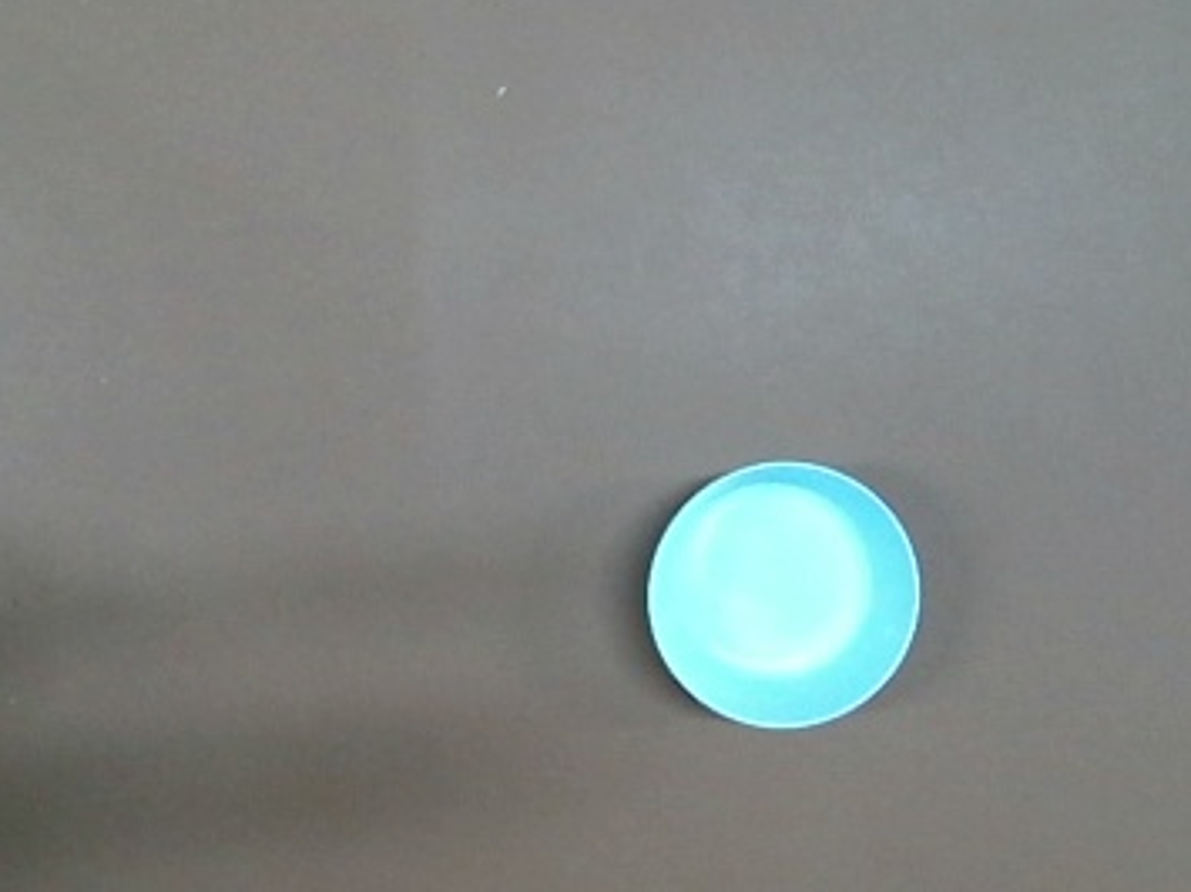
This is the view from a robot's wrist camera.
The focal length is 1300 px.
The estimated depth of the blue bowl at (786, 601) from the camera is 61.2 centimeters.
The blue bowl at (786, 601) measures 12.3 centimeters across.
